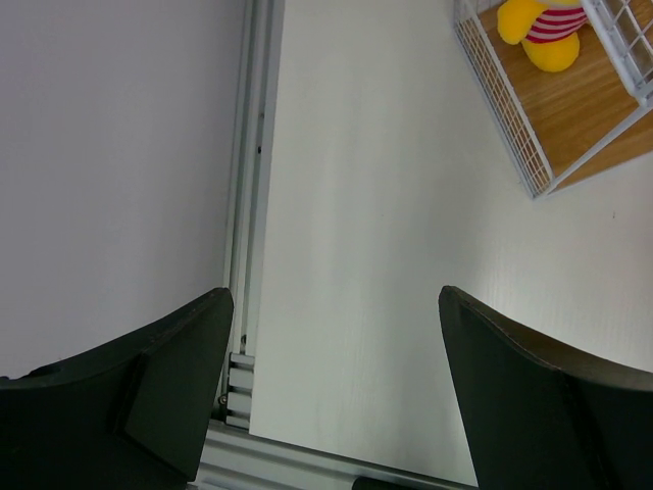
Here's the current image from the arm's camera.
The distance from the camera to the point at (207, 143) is 0.49 m.
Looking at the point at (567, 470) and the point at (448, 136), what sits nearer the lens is the point at (567, 470).
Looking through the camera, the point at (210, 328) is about 0.12 m away.
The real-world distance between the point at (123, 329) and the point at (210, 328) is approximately 0.31 m.
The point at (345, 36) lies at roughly 0.45 m from the camera.
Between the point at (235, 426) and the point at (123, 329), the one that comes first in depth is the point at (123, 329).
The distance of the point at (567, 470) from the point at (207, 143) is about 0.49 m.
